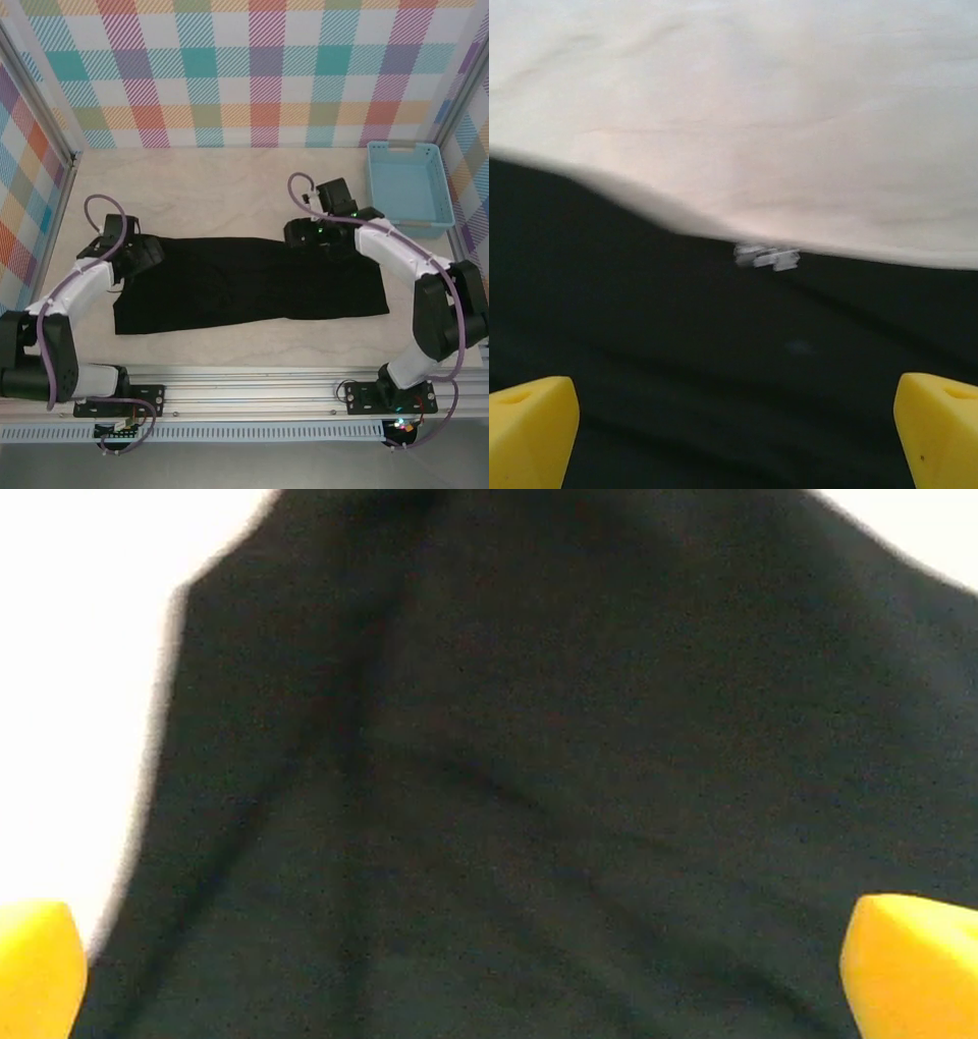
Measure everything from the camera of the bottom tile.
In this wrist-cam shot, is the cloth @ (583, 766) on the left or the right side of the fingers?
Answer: right
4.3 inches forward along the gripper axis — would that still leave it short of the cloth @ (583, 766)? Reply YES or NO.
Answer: NO
